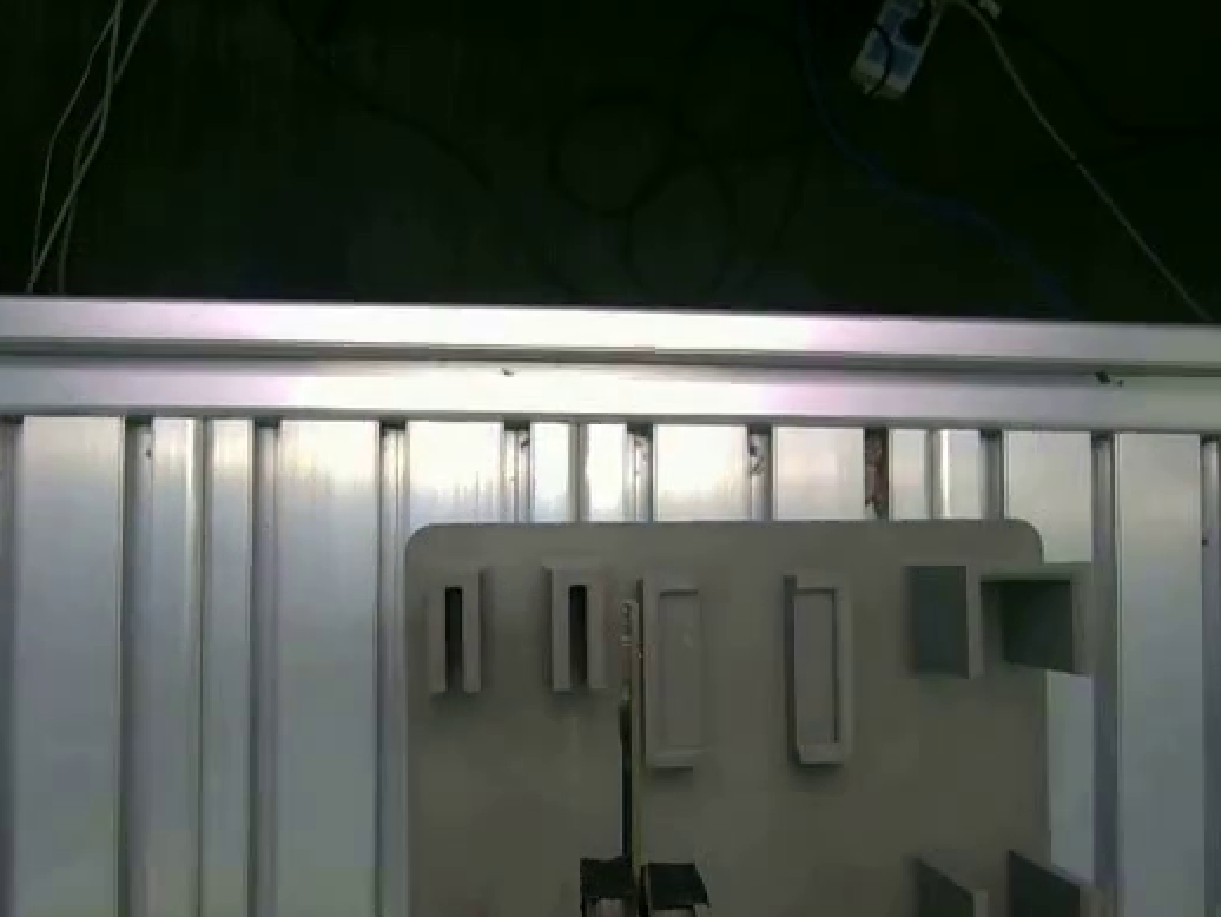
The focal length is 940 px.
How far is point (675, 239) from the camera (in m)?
1.15
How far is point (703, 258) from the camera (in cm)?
115.1
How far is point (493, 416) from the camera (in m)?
0.30
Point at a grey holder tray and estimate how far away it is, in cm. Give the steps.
Pixel: (845, 682)
Edges: (408, 768), (1044, 762)
Size in pixels = sqrt((1044 - 408)^2 + (768 - 762)^2) = 636 px
True size: about 20.6 cm
Depth = focal length * true size / size in pixels = 940 * 20.6 / 636 = 30.4 cm
